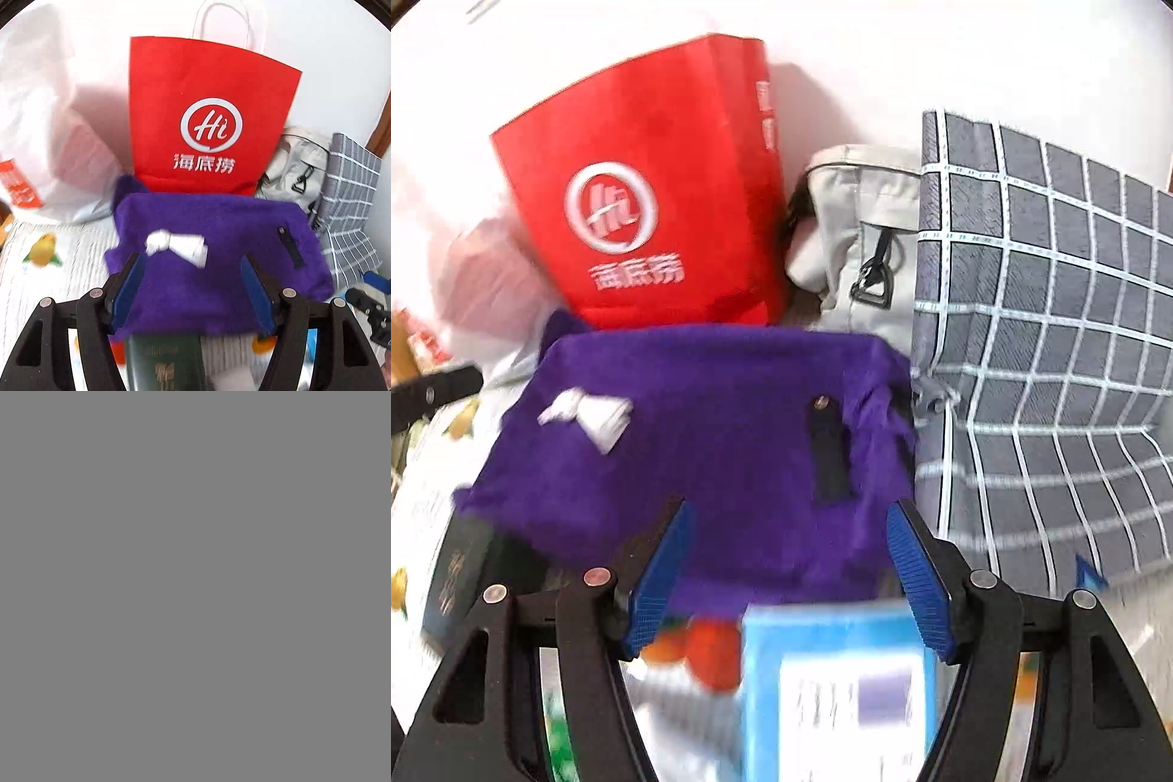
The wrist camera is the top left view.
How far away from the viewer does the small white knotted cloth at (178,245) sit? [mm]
~267mm
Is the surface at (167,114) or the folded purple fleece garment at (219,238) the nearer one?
the surface at (167,114)
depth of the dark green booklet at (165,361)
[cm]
~12.1cm
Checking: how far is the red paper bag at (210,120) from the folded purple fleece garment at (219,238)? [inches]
~7.2in
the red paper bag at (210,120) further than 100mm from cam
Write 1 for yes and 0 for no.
1
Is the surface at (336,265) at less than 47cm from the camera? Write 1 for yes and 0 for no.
1
